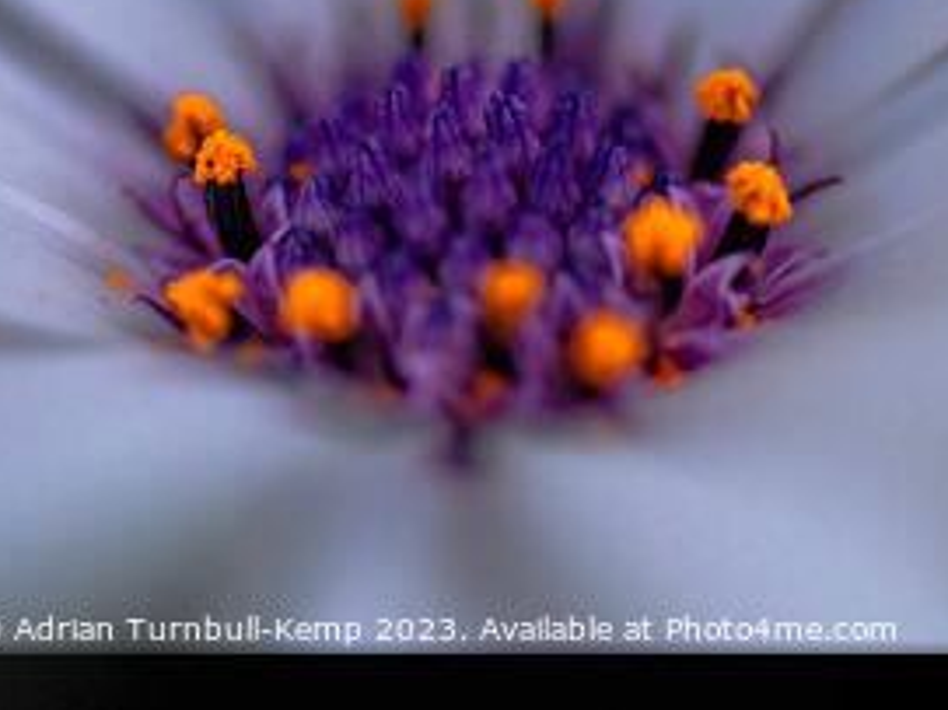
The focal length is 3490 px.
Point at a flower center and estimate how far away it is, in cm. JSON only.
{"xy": [480, 225], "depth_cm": 7.2}
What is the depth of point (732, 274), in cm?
7.2
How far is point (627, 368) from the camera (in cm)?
6.8
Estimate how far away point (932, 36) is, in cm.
7.5
